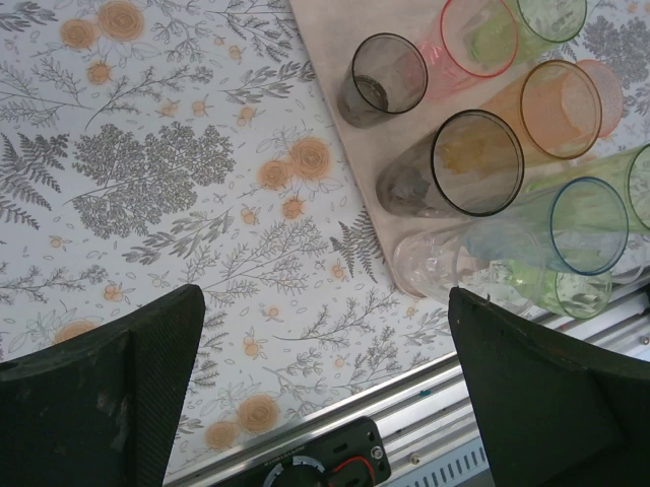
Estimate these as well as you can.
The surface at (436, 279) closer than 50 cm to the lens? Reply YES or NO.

YES

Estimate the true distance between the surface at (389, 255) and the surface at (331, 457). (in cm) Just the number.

21.8

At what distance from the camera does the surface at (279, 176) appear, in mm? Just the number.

410

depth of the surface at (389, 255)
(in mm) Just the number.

431

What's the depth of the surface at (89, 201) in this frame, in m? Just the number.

0.366

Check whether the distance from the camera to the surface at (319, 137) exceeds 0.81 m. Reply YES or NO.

NO

